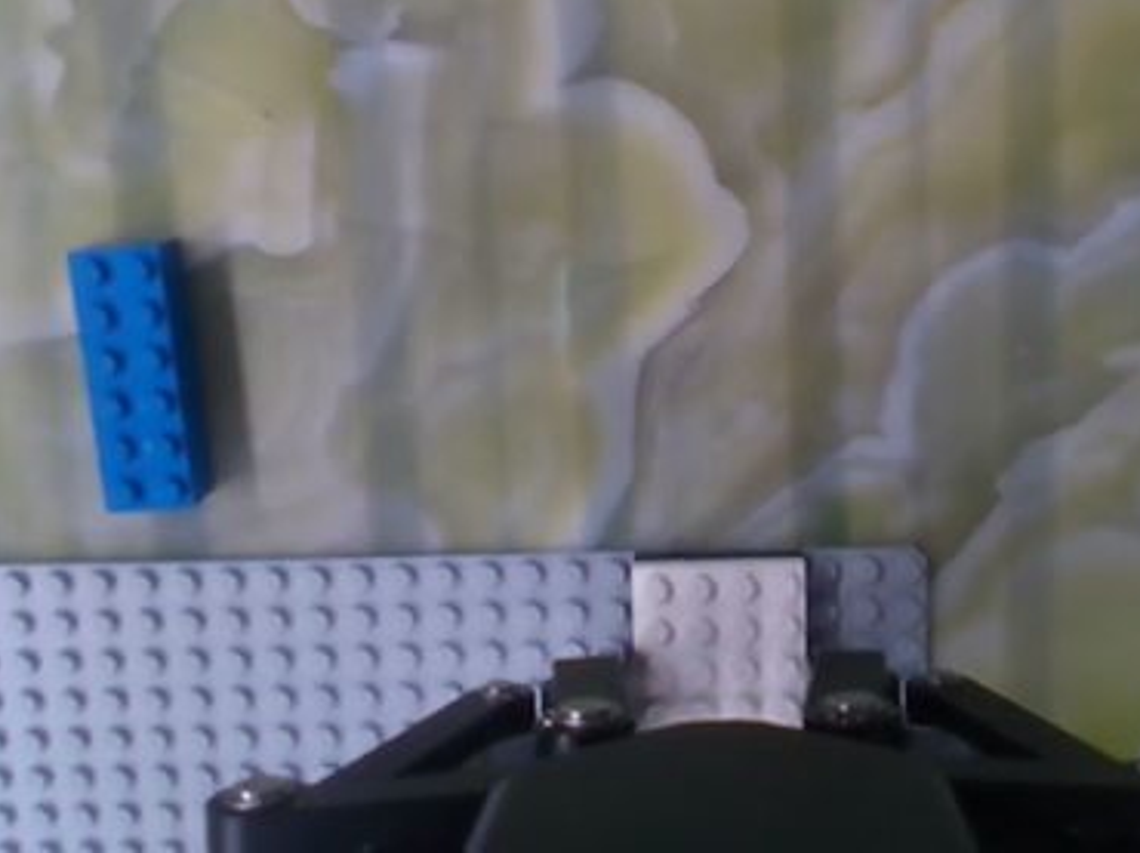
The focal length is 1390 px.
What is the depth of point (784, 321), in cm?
25.6
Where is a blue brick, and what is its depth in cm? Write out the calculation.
Location: (127, 278)
Opposite edges: (123, 247), (163, 509)
Apparent size = √((163 - 123)² + (509 - 247)²) = 265 px
Actual size ≈ 4.7 cm
Depth = focal length · actual size / apparent size = 1390 · 4.7 / 265 = 24.7 cm
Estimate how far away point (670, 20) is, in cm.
24.5
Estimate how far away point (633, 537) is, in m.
0.263
